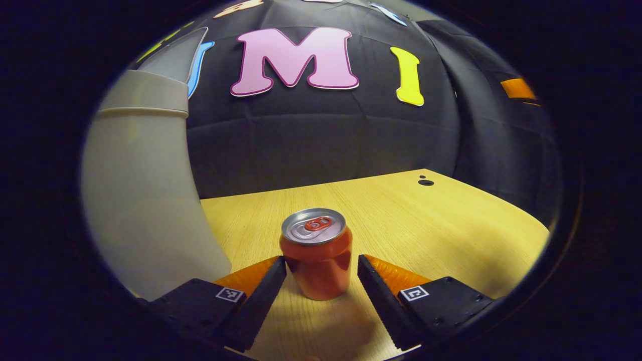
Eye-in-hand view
> Which one is less deep in the scene, the can at (317, 253) or the table at (426, 225)?
(A) the can
(B) the table
A
> Quick sanity check: pixel (216, 271) more than 70 mm out from the camera?
(A) Yes
(B) No
A
> How far back is pixel (372, 116) relative to pixel (441, 245), as seen by the camera?
(A) 239 mm
(B) 373 mm
A
> Let me check the distance from pixel (393, 223) to the can at (317, 253).
(A) 239 mm
(B) 517 mm
A
